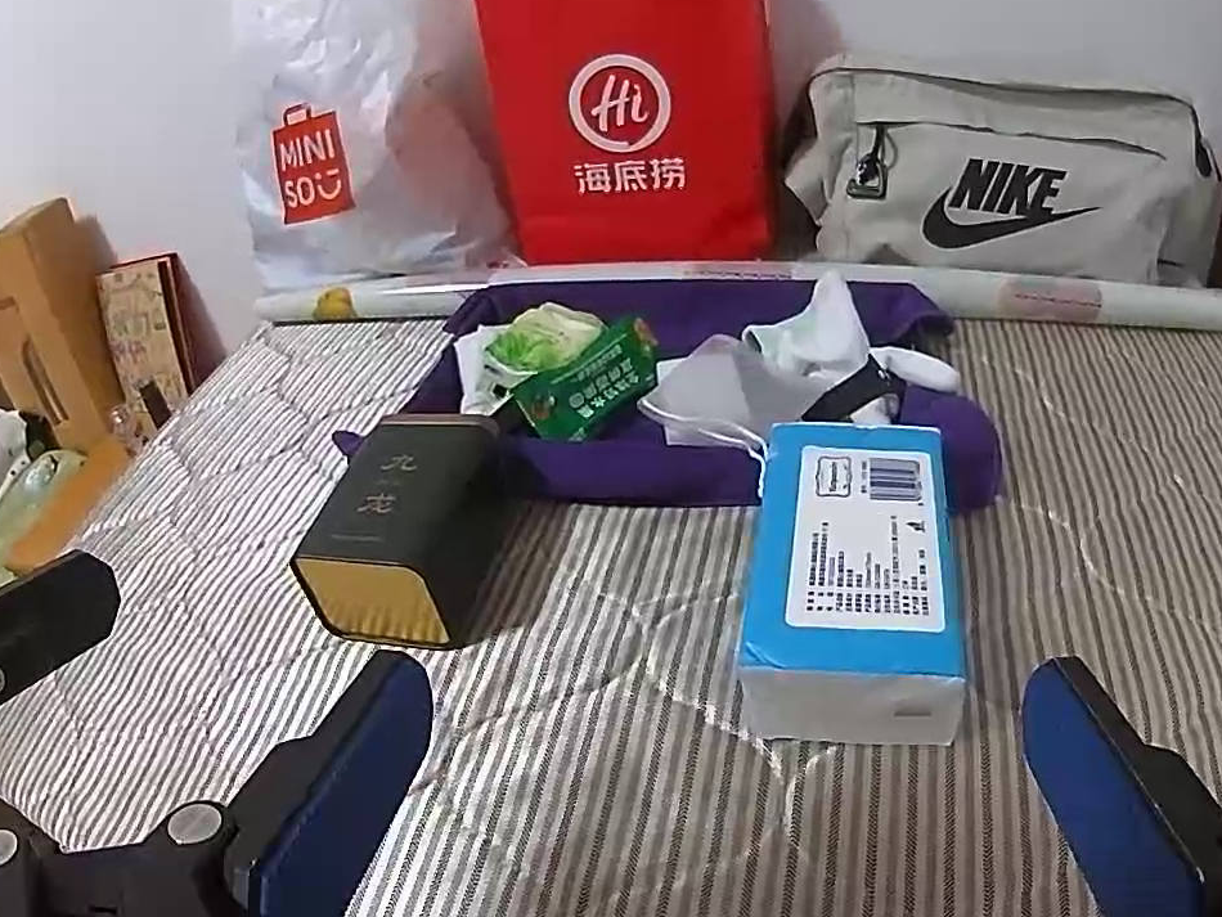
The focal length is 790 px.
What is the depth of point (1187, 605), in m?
0.369
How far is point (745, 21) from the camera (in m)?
0.553
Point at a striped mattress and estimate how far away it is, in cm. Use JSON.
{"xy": [609, 884], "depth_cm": 27.9}
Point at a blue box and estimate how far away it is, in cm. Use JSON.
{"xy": [852, 605], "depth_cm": 31.2}
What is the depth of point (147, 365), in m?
0.872
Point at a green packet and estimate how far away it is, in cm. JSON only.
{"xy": [566, 401], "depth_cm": 47.6}
